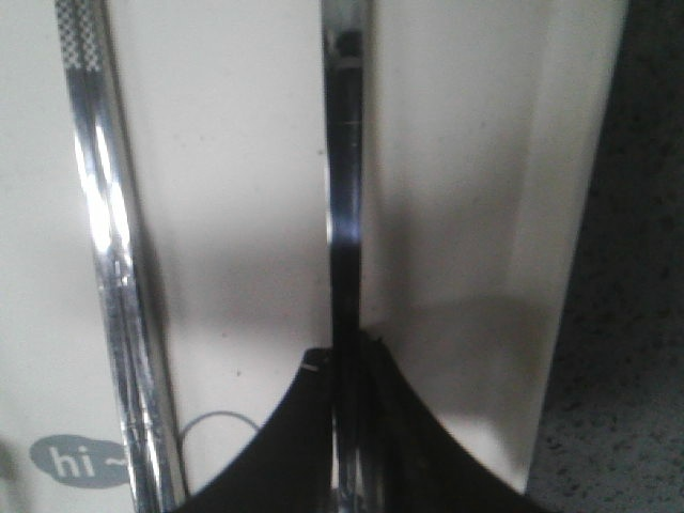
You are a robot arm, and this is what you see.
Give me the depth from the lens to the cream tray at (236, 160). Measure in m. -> Approximately 0.114 metres.
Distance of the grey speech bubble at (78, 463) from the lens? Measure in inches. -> Approximately 5.7 inches.
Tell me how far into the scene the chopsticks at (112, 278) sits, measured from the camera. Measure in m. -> Approximately 0.125 metres.
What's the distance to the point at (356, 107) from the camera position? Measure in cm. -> Approximately 10.6 centimetres.
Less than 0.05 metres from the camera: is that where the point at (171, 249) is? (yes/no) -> No.
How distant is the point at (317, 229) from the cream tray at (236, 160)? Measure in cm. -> Approximately 2.3 centimetres.
